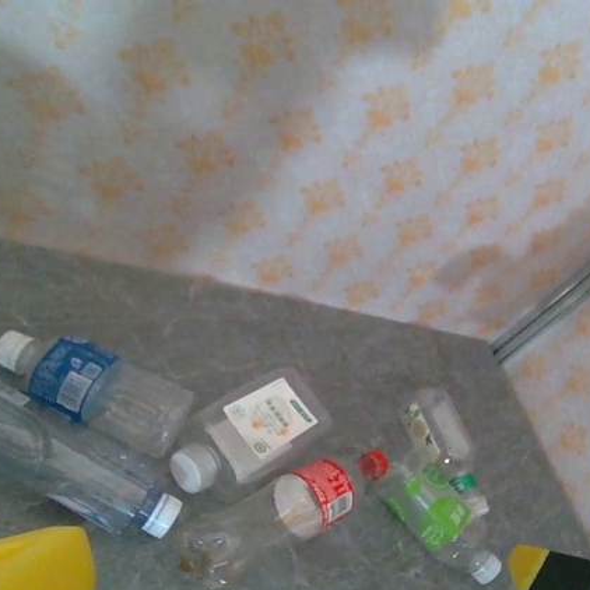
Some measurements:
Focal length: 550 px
For the white cap @ <165, 513> to switch to the other side of the gripper, must it move left or right in the camera's view?
Answer: right
Suppose the image is rotated so its right edge becomes the top edge. Would the white cap @ <165, 513> be below or above the white label @ <270, 415>?
Answer: below
If the gripper were lined up over the blue label @ <74, 364> but meant to reach the red label @ <329, 483>, which way should it shift in the image, left or right?
Answer: right
If someone looked at this image through the back of the sheet, on which side of the blue label @ <74, 364> would they see the white label @ <270, 415>, left or right?
Answer: left
